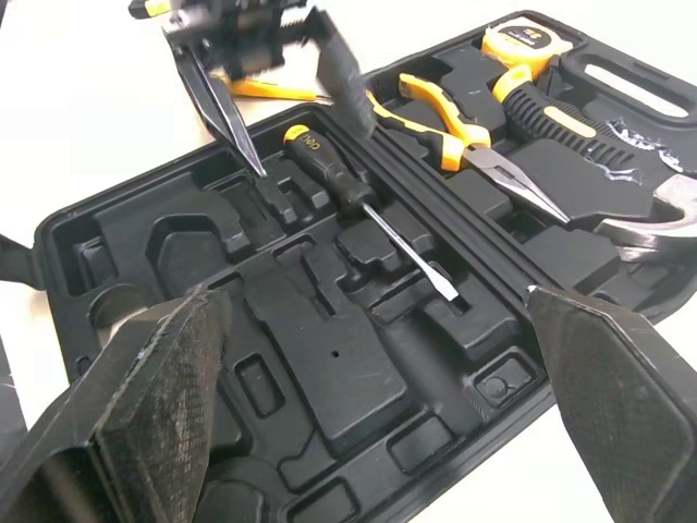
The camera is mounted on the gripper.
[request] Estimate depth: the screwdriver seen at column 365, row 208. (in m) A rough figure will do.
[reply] 0.23 m
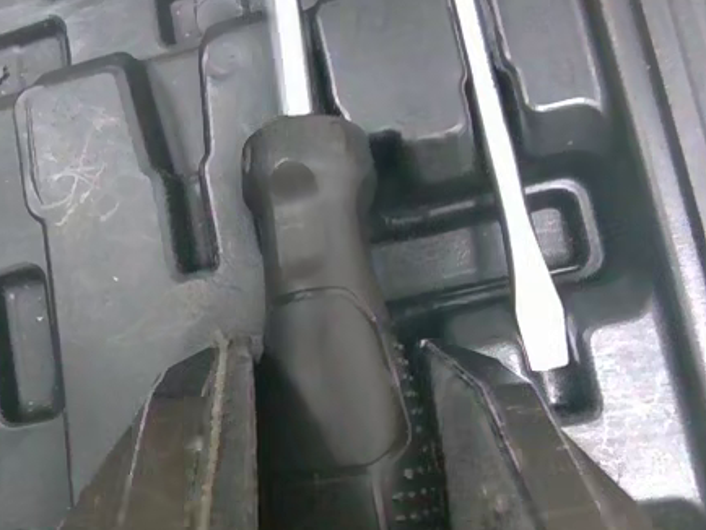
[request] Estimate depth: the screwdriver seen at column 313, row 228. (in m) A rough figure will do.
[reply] 0.08 m
